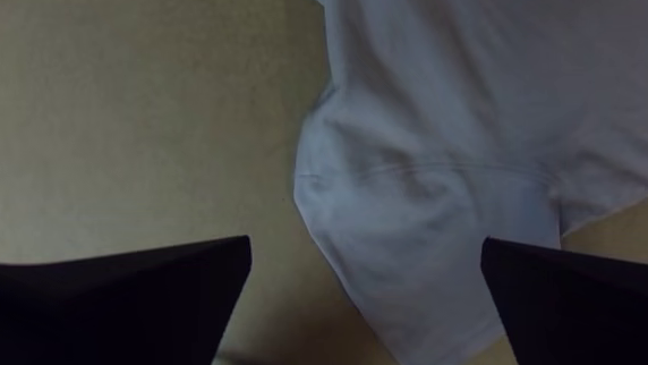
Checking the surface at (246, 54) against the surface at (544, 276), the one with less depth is the surface at (544, 276).
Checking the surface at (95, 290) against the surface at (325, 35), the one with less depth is the surface at (95, 290).
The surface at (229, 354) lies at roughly 10.1 inches from the camera.
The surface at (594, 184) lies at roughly 10.3 inches from the camera.
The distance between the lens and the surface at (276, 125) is 9.4 inches.
